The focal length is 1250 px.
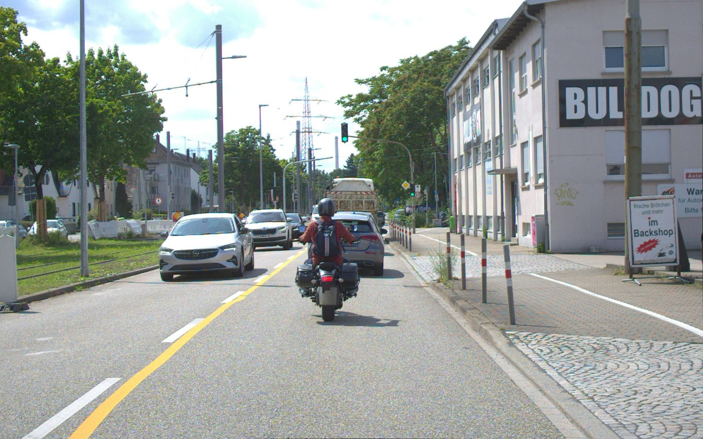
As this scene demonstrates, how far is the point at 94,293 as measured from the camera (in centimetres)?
2310

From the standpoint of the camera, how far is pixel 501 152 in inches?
2153

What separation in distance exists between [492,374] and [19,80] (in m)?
40.7

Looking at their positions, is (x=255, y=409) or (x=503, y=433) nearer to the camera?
(x=503, y=433)

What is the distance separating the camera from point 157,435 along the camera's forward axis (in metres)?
8.15

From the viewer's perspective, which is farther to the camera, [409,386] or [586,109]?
[586,109]

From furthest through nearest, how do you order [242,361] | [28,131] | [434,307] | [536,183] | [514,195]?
[28,131] → [514,195] → [536,183] → [434,307] → [242,361]

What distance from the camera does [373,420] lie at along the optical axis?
8843 mm

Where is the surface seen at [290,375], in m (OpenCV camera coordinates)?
(-0.52, 1.41, 11.09)

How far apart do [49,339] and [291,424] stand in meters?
6.50

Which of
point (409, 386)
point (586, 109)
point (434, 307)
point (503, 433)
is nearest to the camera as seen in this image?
point (503, 433)

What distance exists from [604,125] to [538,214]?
5827mm

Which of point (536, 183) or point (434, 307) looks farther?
point (536, 183)

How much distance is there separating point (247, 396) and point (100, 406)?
1232mm

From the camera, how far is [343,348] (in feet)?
43.4

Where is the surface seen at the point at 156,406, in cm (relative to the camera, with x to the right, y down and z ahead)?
(-142, 141, 926)

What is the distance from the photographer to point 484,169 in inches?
2361

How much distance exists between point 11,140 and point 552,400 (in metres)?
55.9

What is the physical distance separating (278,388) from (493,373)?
7.24ft

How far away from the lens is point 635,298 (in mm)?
18829

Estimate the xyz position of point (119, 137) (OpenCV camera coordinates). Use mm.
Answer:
(-13958, -4661, 76095)

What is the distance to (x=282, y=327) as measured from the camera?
50.5 ft

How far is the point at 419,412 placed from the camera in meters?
9.29
